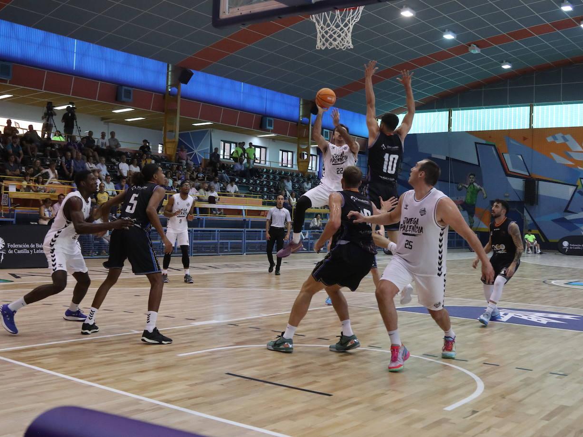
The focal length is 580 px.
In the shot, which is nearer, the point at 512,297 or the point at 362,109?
the point at 512,297

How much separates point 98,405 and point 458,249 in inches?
1254

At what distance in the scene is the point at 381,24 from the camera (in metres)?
24.3

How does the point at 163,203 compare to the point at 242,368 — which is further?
the point at 163,203

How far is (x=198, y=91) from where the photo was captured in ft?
91.8

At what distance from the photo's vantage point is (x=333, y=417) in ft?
12.0

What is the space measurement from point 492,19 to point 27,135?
19.7 meters

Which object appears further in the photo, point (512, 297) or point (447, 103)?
point (447, 103)

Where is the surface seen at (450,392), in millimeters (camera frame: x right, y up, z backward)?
(1195, -1308, -4350)

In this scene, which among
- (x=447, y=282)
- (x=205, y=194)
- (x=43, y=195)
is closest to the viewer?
(x=447, y=282)

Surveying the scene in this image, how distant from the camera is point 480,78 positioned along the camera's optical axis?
3471 centimetres

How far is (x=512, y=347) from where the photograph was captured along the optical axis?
6.20 meters

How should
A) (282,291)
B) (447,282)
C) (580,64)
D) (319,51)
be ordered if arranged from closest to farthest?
(282,291) < (447,282) < (319,51) < (580,64)

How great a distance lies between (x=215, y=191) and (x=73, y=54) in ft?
26.2

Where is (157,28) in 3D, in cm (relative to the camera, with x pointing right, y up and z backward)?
(-526, 747, -2257)

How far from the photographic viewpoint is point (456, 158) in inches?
1432

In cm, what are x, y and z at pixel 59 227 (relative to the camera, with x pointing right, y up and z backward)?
(-250, -10, -616)

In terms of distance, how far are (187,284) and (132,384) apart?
23.8 ft

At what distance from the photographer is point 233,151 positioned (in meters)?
31.0

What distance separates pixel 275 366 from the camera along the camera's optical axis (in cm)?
499

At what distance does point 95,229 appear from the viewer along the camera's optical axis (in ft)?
18.5

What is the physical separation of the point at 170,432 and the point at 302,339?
16.5ft

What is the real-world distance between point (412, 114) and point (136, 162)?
650 inches
